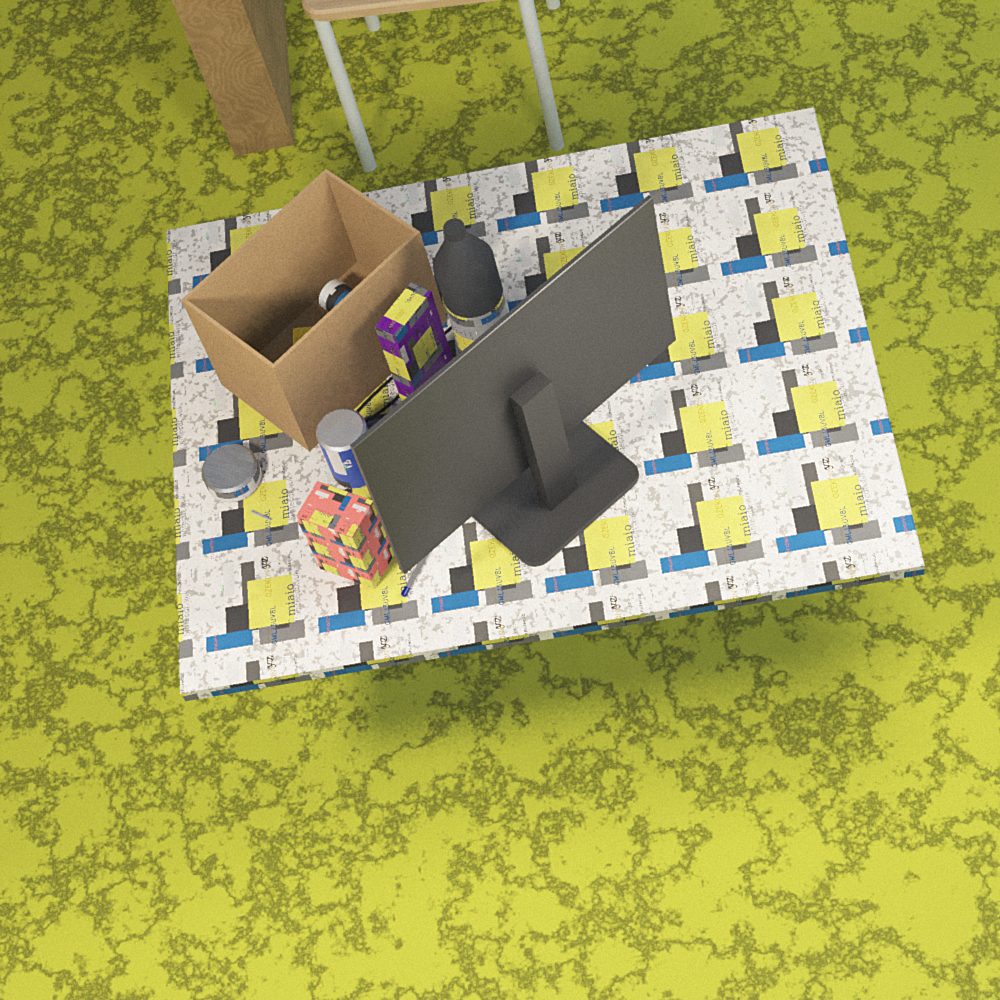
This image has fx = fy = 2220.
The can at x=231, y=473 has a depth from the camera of 3.27 m.
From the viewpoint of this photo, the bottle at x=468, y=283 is 3.13 m away.
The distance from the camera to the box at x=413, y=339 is 3.20 m.
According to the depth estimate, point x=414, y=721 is 3.78 m from the camera.
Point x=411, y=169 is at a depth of 4.43 m.
